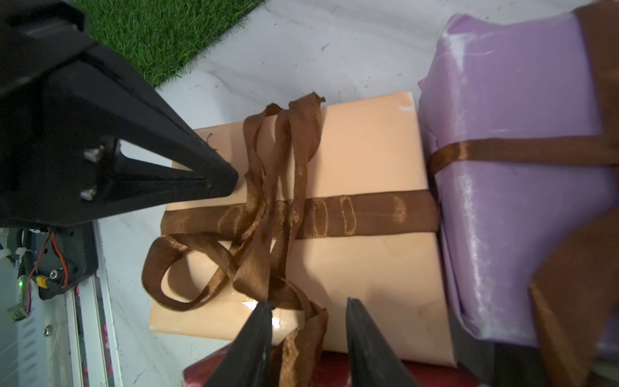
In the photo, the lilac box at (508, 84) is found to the right of the gripper.
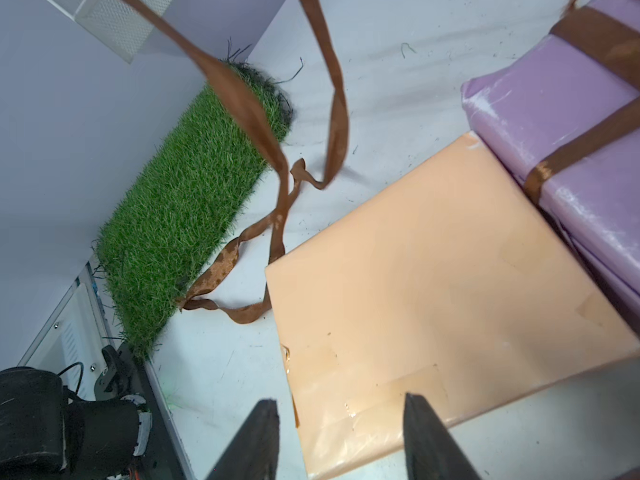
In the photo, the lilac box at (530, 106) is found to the right of the gripper.
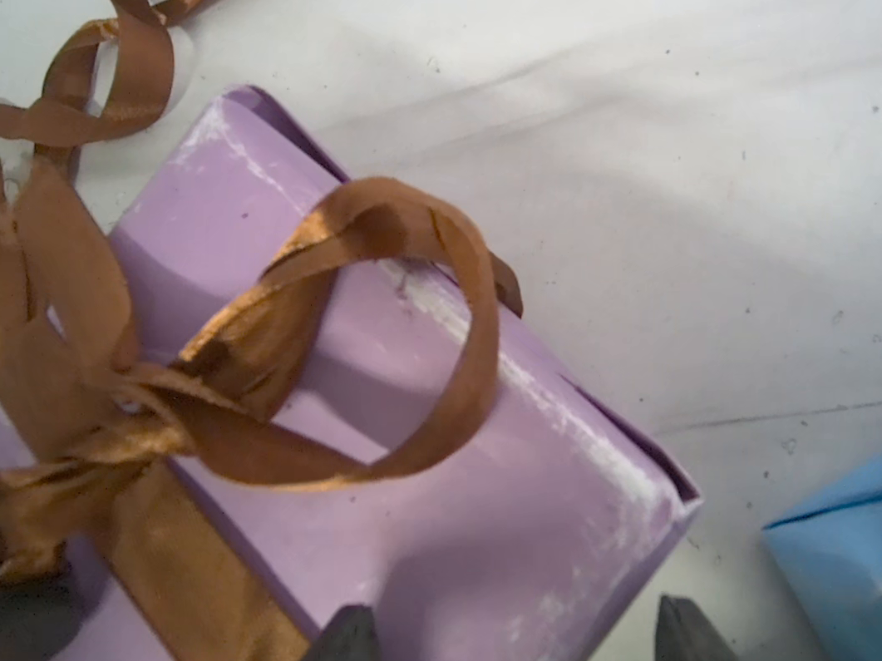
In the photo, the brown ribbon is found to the left of the gripper.
